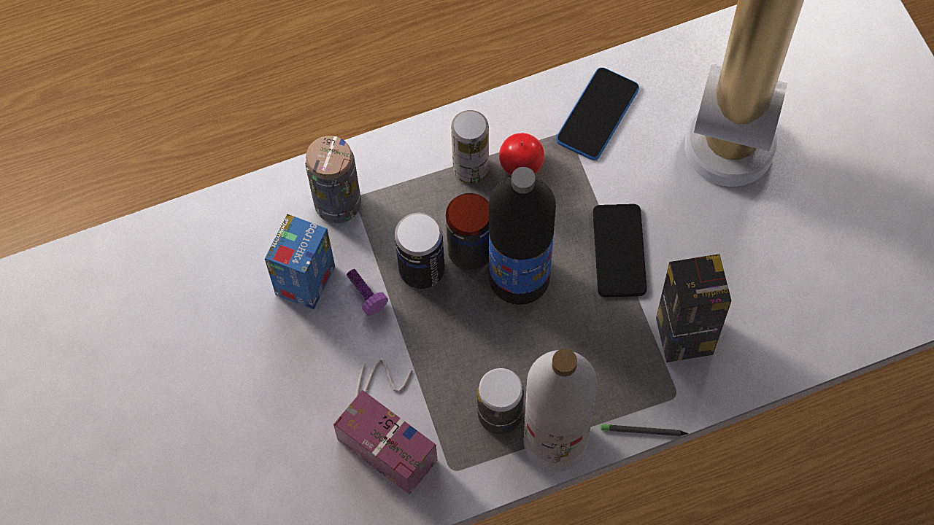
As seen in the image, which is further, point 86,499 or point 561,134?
point 561,134

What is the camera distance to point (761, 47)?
6.699ft

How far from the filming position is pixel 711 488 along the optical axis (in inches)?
118.46

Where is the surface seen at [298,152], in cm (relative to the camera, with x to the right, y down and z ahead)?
(-33.8, -22.2, 330.7)

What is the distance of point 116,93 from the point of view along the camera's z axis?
336.8cm

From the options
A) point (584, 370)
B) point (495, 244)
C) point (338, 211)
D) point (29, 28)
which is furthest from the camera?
point (29, 28)

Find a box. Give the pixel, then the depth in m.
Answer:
(692,308), 2.131 m

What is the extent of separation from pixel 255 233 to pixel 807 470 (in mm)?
1201

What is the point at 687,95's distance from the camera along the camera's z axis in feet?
8.144

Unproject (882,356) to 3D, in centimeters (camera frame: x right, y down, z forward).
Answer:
(58.2, 13.2, 230.5)

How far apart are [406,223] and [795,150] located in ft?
1.998

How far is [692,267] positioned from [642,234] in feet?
0.779

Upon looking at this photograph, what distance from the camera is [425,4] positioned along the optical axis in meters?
3.448

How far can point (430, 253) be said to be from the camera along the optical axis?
88.67 inches

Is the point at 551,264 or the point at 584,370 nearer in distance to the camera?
the point at 584,370

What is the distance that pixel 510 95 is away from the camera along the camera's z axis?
2486 millimetres

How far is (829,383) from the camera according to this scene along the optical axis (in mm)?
2302

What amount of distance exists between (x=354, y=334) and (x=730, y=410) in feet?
1.757
